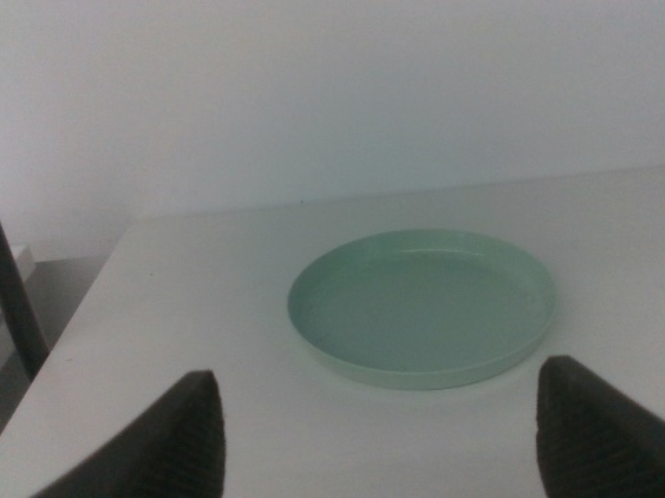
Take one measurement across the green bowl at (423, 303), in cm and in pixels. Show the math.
Physical span ≈ 18.6 cm
Edge pixels: (288, 309), (553, 309)
Span in pixels = 553 − 288 = 265 px
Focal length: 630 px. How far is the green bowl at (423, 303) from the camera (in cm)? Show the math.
Depth = focal length × physical span ÷ span in pixels = 630 × 18.6 ÷ 265 = 44.2 cm
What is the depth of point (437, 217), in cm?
60.7
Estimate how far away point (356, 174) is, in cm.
65.2
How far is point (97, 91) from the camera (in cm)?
59.8
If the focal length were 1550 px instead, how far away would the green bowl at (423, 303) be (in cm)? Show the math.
Depth = focal length × physical span ÷ span in pixels = 1550 × 18.6 ÷ 265 = 108.8 cm
